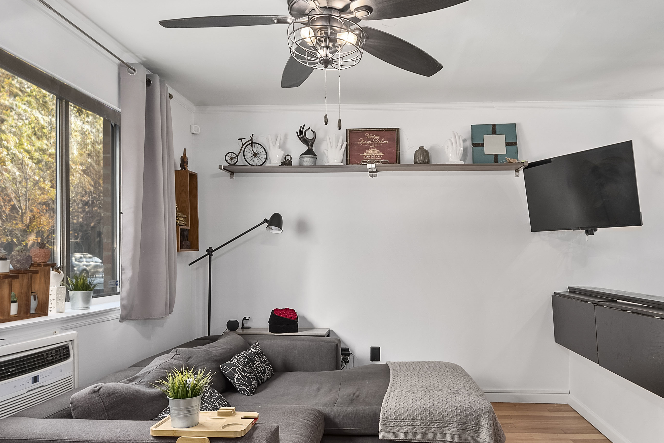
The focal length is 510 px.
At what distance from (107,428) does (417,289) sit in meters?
2.85

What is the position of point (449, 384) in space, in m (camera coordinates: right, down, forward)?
(0.74, 1.03, 3.04)

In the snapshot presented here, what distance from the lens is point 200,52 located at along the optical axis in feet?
11.1

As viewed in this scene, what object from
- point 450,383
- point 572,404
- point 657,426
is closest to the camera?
point 657,426

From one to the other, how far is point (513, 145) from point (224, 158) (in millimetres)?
2455

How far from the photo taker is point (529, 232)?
414 centimetres

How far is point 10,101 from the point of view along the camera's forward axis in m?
2.67

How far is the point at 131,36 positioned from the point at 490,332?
3.34 m

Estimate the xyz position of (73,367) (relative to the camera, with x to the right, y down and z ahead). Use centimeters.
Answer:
(-126, 73, 256)

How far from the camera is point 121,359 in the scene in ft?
10.5

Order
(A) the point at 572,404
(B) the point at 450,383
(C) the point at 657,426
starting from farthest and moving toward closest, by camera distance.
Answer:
(A) the point at 572,404
(B) the point at 450,383
(C) the point at 657,426

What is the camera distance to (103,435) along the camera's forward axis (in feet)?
5.81

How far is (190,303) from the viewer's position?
4378mm

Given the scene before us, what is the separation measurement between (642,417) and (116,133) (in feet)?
12.4

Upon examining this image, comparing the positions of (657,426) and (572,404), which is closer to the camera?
(657,426)

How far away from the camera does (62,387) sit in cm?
248

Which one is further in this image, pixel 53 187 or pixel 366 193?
pixel 366 193

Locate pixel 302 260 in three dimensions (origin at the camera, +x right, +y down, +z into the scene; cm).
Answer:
(-24, 35, 438)

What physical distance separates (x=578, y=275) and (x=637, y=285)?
488mm

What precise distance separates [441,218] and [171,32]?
94.7 inches

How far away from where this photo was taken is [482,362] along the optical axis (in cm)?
411

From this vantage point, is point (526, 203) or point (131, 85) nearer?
point (131, 85)

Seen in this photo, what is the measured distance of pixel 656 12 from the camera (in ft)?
8.72
